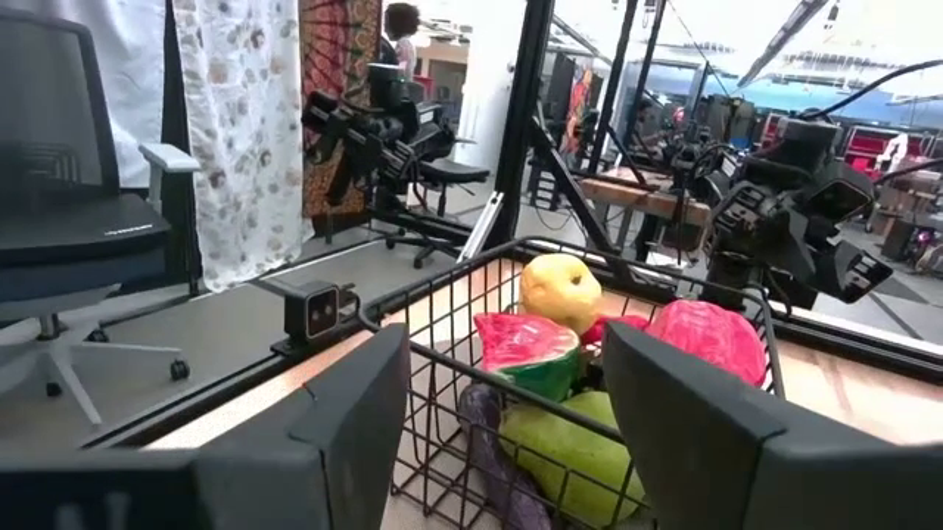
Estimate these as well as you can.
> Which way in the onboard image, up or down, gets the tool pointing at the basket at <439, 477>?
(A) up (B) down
(B)
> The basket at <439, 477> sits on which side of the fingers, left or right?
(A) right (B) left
(B)
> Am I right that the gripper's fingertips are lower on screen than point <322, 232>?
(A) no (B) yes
(B)
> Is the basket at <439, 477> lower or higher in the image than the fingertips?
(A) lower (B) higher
(A)
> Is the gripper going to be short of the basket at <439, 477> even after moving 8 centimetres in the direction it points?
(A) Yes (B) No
(A)
